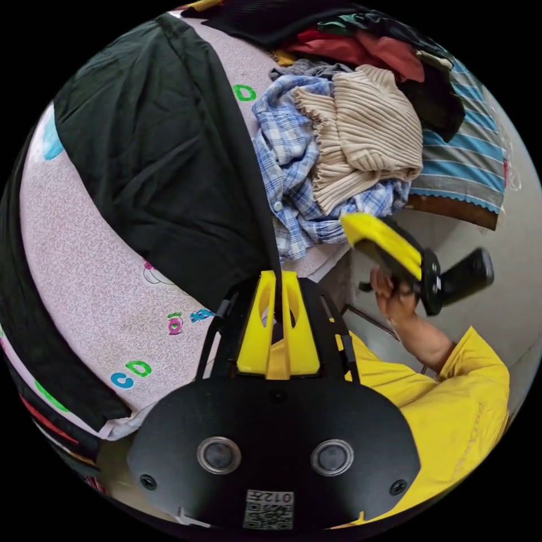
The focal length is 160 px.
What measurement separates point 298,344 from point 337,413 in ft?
0.12

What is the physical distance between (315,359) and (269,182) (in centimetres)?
22.2

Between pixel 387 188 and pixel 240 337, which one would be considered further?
pixel 387 188

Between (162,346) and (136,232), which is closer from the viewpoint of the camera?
(136,232)

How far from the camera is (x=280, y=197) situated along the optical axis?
225mm

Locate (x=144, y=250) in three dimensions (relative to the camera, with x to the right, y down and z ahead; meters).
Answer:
(-0.175, -0.036, 0.176)

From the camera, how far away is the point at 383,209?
0.29 metres

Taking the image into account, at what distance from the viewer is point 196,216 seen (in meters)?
0.20

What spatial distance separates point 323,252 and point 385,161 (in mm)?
262

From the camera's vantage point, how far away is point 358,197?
0.28 m

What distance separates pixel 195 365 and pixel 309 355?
30.9 centimetres

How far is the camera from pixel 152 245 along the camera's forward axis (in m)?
0.18

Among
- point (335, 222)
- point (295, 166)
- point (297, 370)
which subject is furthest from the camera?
point (335, 222)

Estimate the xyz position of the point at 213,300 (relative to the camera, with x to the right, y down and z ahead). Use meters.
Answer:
(-0.098, 0.037, 0.252)

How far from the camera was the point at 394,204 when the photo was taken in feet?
1.20

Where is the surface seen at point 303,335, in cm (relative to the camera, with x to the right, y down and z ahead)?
(1.6, 2.9, 7.7)

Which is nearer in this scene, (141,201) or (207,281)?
(141,201)

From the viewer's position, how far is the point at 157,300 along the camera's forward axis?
0.21 meters

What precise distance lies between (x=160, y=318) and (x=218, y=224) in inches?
7.01

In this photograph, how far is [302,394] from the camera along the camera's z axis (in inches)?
1.86

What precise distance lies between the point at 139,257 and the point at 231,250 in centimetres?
14.4

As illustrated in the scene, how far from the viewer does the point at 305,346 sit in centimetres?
7.1

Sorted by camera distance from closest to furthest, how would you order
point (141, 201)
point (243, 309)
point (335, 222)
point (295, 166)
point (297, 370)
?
point (297, 370) < point (243, 309) < point (141, 201) < point (295, 166) < point (335, 222)
